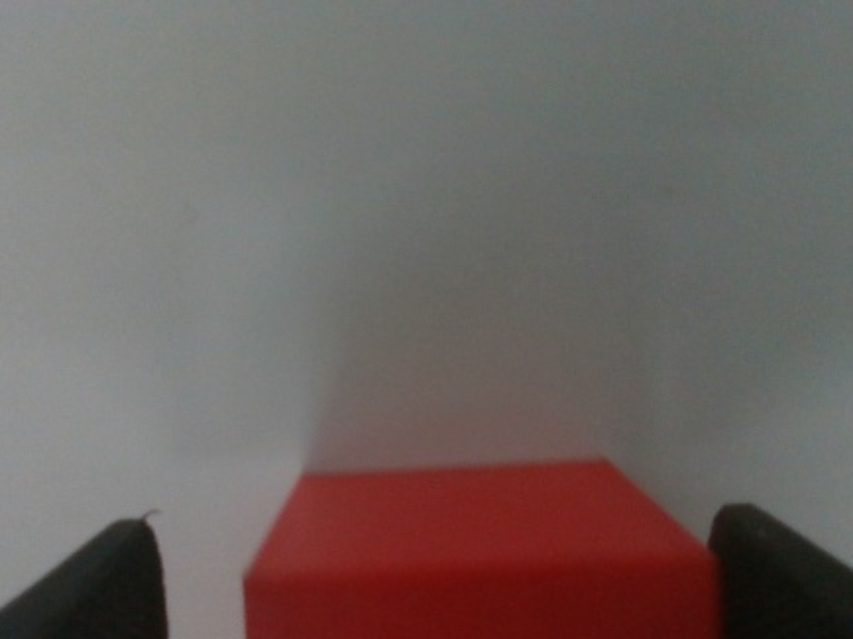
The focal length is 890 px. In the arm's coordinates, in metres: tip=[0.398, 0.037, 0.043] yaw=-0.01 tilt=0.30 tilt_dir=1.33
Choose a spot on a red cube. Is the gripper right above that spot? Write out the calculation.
Red cube: pixel (472, 579)
Going straight down, the gripper lands at: (432, 586)
Error right in the image ~ 0.004 m
Error up in the image ~ 0.006 m
Image right, in the arm's axes = (cos(yaw), sin(yaw)) = (cos(-0.01), sin(-0.01)) = (1.000, -0.010)
Image up, in the arm's axes = (-sin(yaw), cos(yaw)) = (0.010, 1.000)
Move = error right * image right + error up * image up = 0.004 * (1.000, -0.010) + 0.006 * (0.010, 1.000) = (0.004, 0.006) m
New position = tip + move = (0.398, 0.037) + (0.004, 0.006) = (0.402, 0.043) m
Length of the move = sqrt(0.004**2 + 0.006**2) = 0.007 m
Lined up (within 0.02 m)? 0.007 < 0.02, so yes
